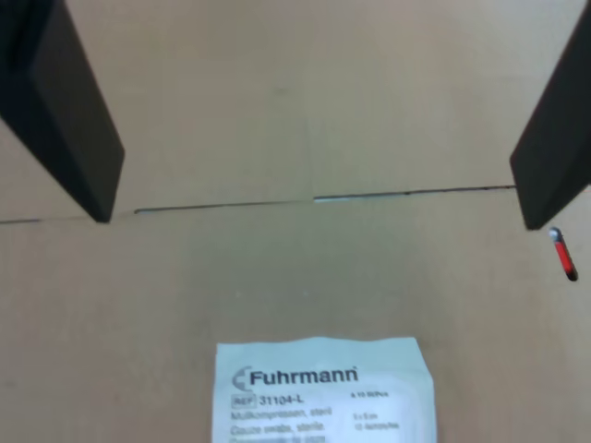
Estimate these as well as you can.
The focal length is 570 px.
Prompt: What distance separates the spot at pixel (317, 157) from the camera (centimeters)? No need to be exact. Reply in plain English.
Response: The spot at pixel (317, 157) sits about 28 centimetres away.

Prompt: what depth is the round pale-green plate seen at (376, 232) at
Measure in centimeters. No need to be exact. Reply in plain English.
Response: I can't find the round pale-green plate in this picture.

